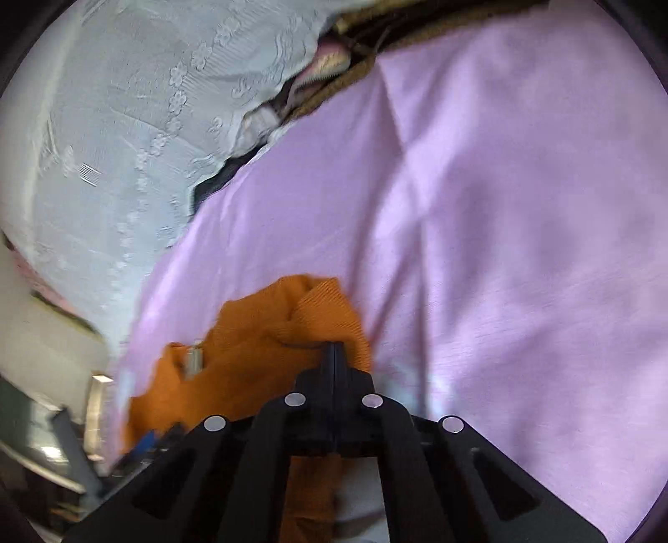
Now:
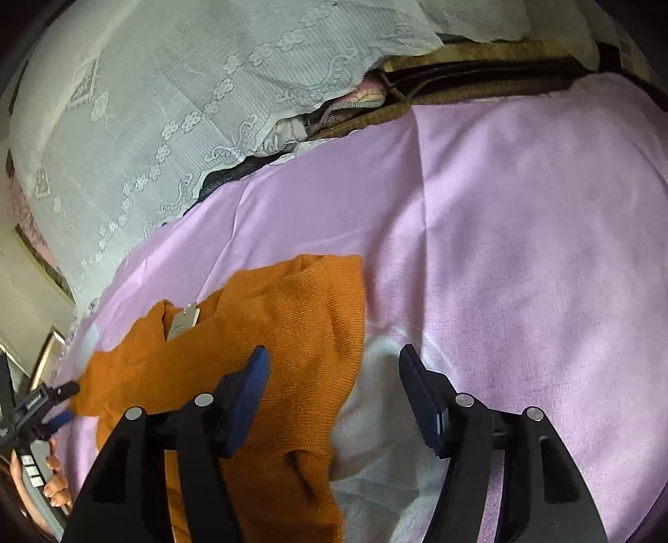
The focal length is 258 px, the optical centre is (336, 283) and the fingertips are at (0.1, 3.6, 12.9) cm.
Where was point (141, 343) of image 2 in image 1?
[164, 388]
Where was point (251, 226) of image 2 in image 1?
[236, 243]
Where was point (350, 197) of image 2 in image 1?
[328, 186]
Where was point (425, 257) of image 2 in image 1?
[425, 259]
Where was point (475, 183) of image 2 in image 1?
[473, 138]
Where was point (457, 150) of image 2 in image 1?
[440, 98]
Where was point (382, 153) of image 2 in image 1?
[351, 123]
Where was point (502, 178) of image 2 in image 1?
[509, 123]
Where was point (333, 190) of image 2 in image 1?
[310, 181]
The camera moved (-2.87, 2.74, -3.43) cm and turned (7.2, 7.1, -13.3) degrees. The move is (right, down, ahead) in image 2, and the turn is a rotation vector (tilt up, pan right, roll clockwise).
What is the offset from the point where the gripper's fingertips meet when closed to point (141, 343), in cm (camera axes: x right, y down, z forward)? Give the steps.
In image 1: (164, 388)
Lens distortion: too large to triangulate
Depth ≈ 22.3 cm
Right of the camera ≈ -21.9 cm
Down from the camera ≈ 6.8 cm
Offset = (right, down, depth) − fingertips = (-21.9, 6.8, 22.3) − (0.1, 3.6, 12.9) = (-22.0, 3.2, 9.4) cm
If I closed now, would that point be between the fingertips? no
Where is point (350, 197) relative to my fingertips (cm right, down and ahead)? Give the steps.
In image 1: (328, 186)
Lens distortion: small
With the camera's turn undone = (328, 186) rotated by (-7.2, -7.1, 13.3) degrees = (315, 218)
Shift in x = 315 − 350 = -35 px
Pixels from centre = 315 − 336 = -21 px
Depth = (focal length × move right − pixels from centre × move ahead) / shift = (258 × (-2.87) − (-21) × (-3.43)) / (-35) = (-740.46 − 72.03) / (-35) = -812.49 / (-35) = 23.2 cm
Right of the camera ≈ 1.3 cm
Down from the camera ≈ -8.1 cm
Offset = (right, down, depth) − fingertips = (1.3, -8.1, 23.2) − (0.1, 3.6, 12.9) = (1.2, -11.7, 10.3) cm
If I closed now, would that point be between the fingertips? no
